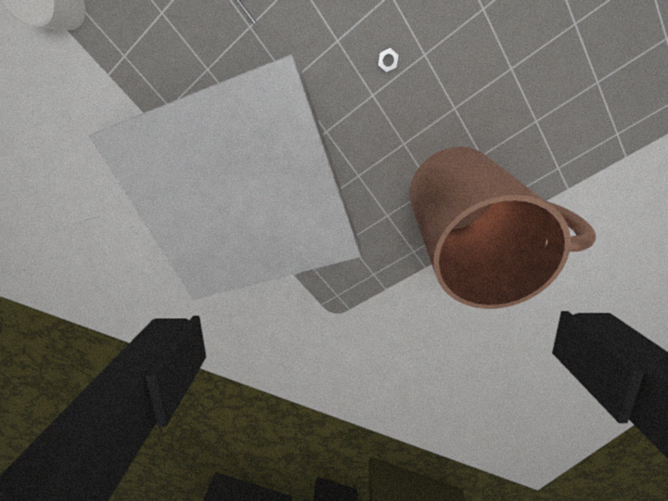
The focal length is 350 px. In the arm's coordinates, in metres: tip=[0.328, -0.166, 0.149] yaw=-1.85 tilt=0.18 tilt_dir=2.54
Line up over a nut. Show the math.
Nut: at (394, 59)
Spot straight below the gripper: (365, 150)
Gap right in the picture ≈ 0.019 m
Gap up in the picture ≈ 0.065 m
Picture right, in the arm's axes = (cos(yaw), sin(yaw)) = (cos(-1.85), sin(-1.85)) = (-0.276, -0.961)
Picture up, in the arm's axes = (-sin(yaw), cos(yaw)) = (0.961, -0.276)
Move = gap right × picture right + gap up × picture up = 0.019 × (-0.276, -0.961) + 0.065 × (0.961, -0.276) = (0.057, -0.036) m
New position = tip + move = (0.328, -0.166) + (0.057, -0.036) = (0.385, -0.202) m
Length of the move = √(0.057² + (-0.036)²) = 0.067 m
Lined up to begin with (within 0.02 m)? 0.067 ≥ 0.02, so no
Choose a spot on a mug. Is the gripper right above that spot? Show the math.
Mug: at (493, 236)
Spot straight below the gripper: (365, 150)
Gap right in the picture ≈ 0.100 m
Gap up in the picture ≈ -0.059 m
Picture right, in the arm's axes = (cos(yaw), sin(yaw)) = (cos(-1.85), sin(-1.85)) = (-0.276, -0.961)
Picture up, in the arm's axes = (-sin(yaw), cos(yaw)) = (0.961, -0.276)
Move = gap right × picture right + gap up × picture up = 0.100 × (-0.276, -0.961) + (-0.059) × (0.961, -0.276) = (-0.084, -0.080) m
New position = tip + move = (0.328, -0.166) + (-0.084, -0.080) = (0.244, -0.246) m
Length of the move = √((-0.084)² + (-0.080)²) = 0.116 m
Lined up (within 0.02 m)? 0.116 ≥ 0.02, so no
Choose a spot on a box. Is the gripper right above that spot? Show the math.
Box: at (235, 181)
Spot straight below the gripper: (365, 150)
Gap right in the picture ≈ -0.106 m
Gap up in the picture ≈ -0.020 m
Picture right, in the arm's axes = (cos(yaw), sin(yaw)) = (cos(-1.85), sin(-1.85)) = (-0.276, -0.961)
Picture up, in the arm's axes = (-sin(yaw), cos(yaw)) = (0.961, -0.276)
Move = gap right × picture right + gap up × picture up = -0.106 × (-0.276, -0.961) + (-0.020) × (0.961, -0.276) = (0.010, 0.107) m
New position = tip + move = (0.328, -0.166) + (0.010, 0.107) = (0.338, -0.059) m
Length of the move = √(0.010² + 0.107²) = 0.107 m
Lined up (within 0.02 m)? 0.107 ≥ 0.02, so no
